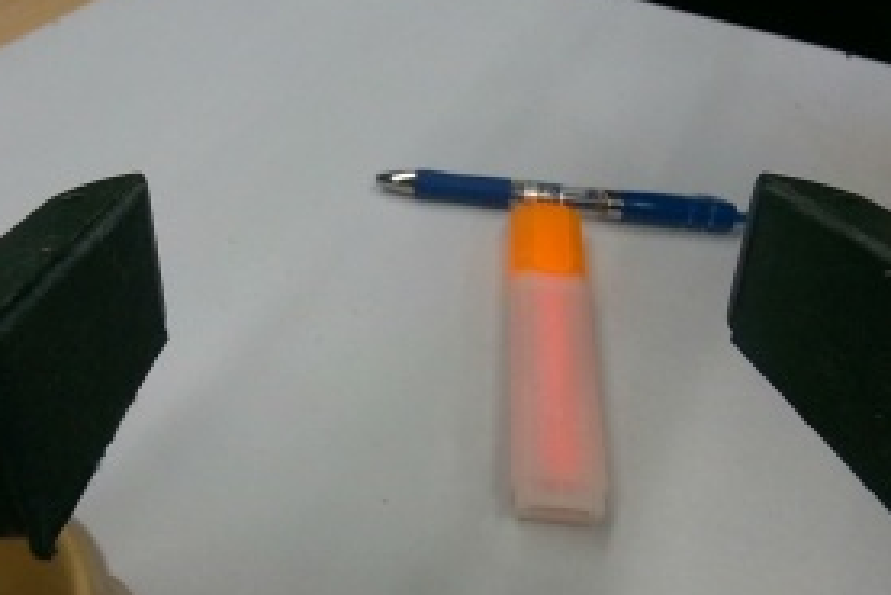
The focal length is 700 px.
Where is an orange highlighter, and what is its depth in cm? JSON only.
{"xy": [558, 461], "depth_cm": 19.9}
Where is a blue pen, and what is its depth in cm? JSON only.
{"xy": [696, 213], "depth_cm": 26.7}
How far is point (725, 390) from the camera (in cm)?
22.2
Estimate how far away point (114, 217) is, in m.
0.085
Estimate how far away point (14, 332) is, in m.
0.066
